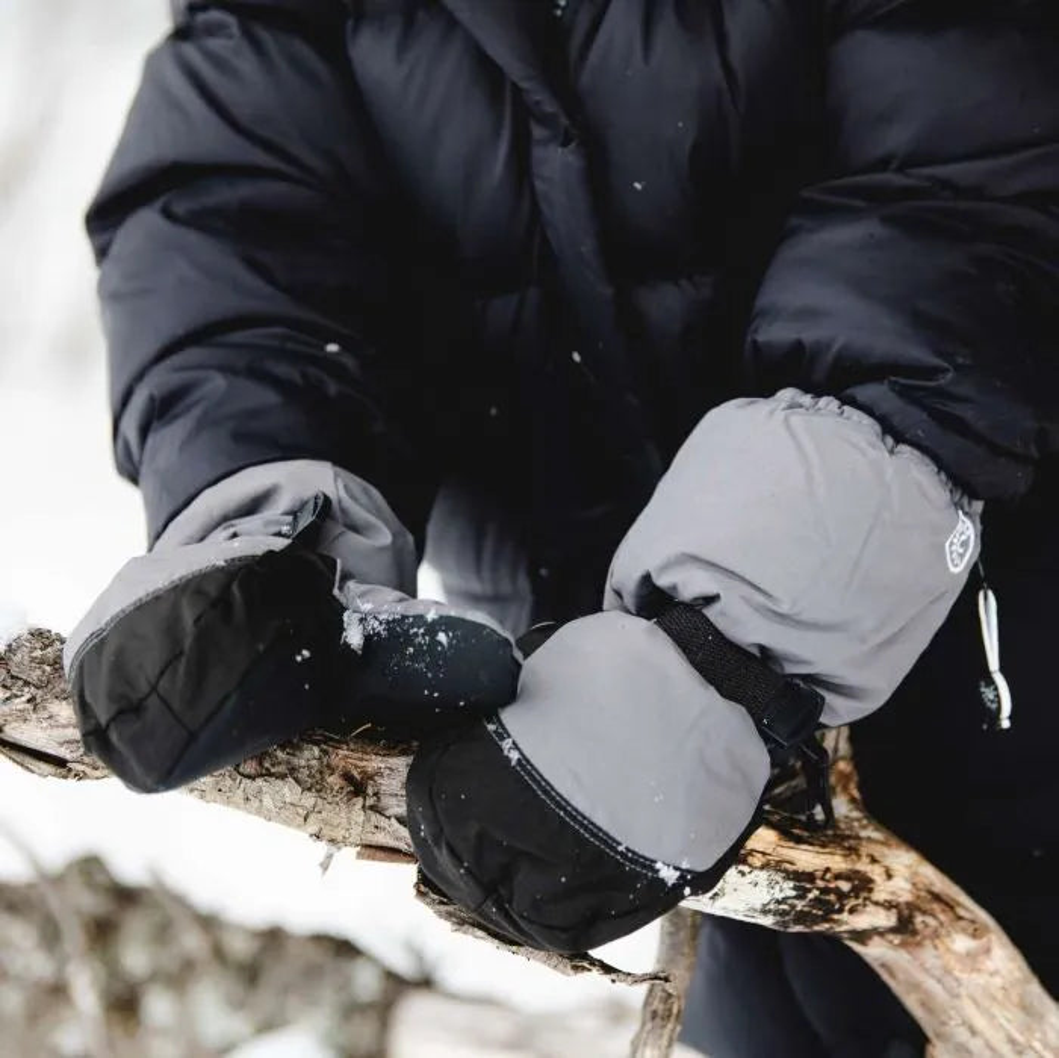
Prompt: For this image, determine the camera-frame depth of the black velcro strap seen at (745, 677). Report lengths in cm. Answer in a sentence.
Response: The estimated depth of the black velcro strap seen at (745, 677) from the camera is 62.4cm.

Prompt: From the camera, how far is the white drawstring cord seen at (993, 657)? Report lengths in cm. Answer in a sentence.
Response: Relative to the camera, the white drawstring cord seen at (993, 657) sits at a depth of 76.1cm.

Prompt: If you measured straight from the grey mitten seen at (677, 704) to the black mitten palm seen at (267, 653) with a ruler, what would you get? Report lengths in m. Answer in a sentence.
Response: The direct distance between the grey mitten seen at (677, 704) and the black mitten palm seen at (267, 653) works out to 0.154m.

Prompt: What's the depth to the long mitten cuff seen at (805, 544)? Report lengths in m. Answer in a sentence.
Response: Looking through the camera, the long mitten cuff seen at (805, 544) is about 0.627m away.

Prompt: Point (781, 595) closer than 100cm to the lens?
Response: Yes

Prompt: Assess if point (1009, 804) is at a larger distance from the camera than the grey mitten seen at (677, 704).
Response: Yes

